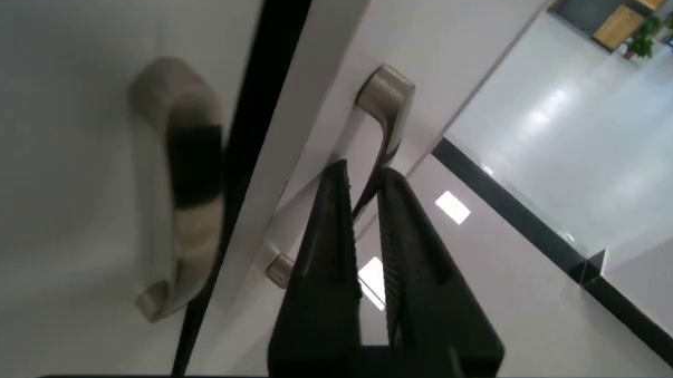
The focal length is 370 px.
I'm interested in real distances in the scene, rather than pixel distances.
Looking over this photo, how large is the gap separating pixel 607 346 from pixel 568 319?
146 millimetres

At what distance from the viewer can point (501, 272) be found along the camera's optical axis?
123.2 cm

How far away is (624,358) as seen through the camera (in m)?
1.173

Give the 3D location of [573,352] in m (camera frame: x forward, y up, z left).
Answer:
(1.113, -0.509, -0.732)

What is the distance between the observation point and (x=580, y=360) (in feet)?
3.627

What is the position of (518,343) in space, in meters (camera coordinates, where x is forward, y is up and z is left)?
(1.073, -0.462, -0.541)

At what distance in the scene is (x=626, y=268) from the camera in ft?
3.888

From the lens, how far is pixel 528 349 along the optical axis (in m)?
1.074

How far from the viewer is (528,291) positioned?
1221mm

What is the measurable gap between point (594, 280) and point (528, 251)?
0.222 meters

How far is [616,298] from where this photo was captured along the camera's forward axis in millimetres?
1211

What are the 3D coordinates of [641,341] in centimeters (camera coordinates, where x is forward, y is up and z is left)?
(121.1, -51.6, -102.7)

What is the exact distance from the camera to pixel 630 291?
119.2 cm

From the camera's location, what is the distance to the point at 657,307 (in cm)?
115.0
